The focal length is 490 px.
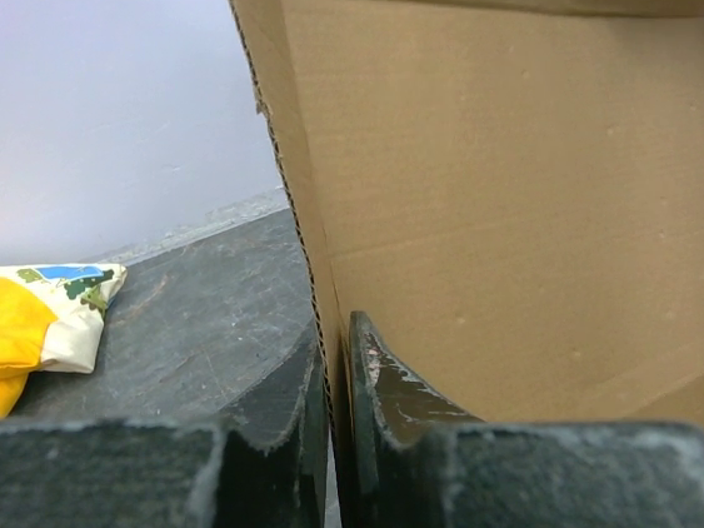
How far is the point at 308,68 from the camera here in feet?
0.51

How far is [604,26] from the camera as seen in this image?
0.22 meters

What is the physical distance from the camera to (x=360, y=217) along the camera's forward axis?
0.541ft

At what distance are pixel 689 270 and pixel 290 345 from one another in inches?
11.55

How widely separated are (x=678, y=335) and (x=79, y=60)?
56.2cm

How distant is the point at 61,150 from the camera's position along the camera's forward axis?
0.52 meters

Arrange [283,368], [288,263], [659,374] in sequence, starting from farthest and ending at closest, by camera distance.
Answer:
[288,263], [659,374], [283,368]

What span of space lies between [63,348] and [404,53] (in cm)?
38.9

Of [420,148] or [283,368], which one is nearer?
[283,368]

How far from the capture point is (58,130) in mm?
508

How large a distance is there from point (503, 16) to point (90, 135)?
1.572ft

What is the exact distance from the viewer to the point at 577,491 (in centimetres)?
3.1

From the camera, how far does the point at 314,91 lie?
0.16m

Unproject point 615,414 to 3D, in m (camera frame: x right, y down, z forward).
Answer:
(0.125, 0.071, 0.232)

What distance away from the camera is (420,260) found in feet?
0.58

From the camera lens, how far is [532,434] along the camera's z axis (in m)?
0.03

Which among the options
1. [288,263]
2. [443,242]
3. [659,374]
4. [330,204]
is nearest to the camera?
[330,204]

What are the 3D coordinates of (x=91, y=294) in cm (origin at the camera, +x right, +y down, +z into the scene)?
(-26.4, 3.1, 48.8)

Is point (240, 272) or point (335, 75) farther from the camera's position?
point (240, 272)

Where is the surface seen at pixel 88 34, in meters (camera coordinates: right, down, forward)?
(-0.267, -0.232, 0.481)

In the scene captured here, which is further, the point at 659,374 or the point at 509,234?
the point at 659,374

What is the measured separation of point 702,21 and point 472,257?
19.9 centimetres

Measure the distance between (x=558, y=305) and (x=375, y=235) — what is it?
95 millimetres
